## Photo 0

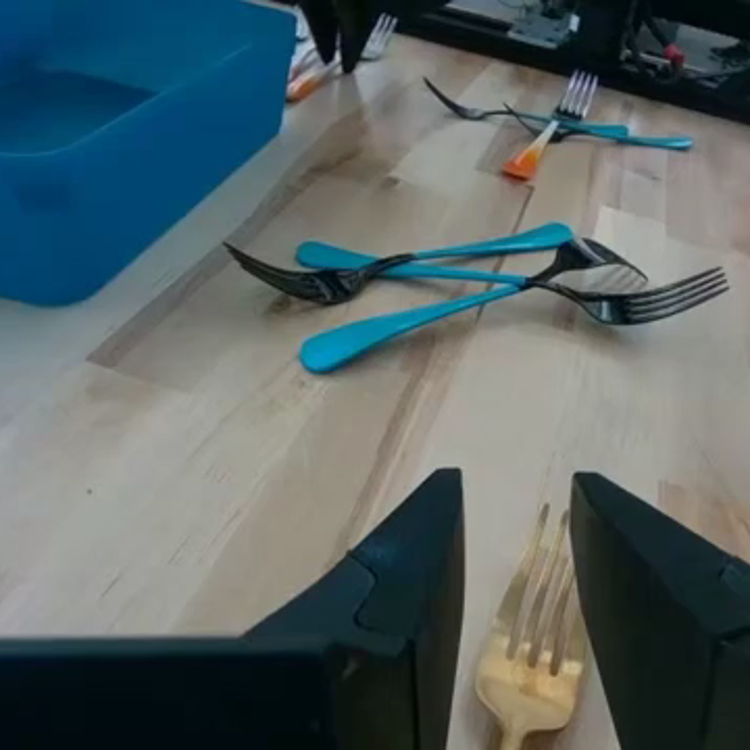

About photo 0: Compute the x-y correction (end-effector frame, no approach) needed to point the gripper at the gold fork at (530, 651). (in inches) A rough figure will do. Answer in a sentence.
In the wrist camera view, aligning the jaws with the gold fork at (530, 651) takes a move of 0 inches right and 3 inches down.
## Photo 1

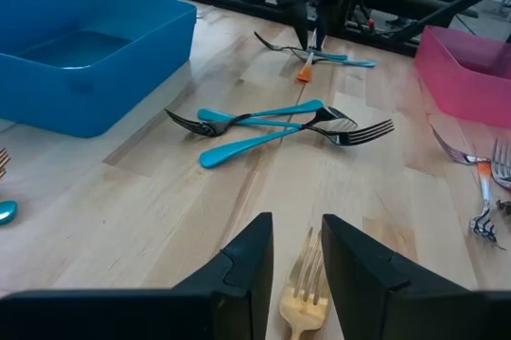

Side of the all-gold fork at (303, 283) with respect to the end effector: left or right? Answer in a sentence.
With the gripper as reference, the all-gold fork at (303, 283) sits to the right.
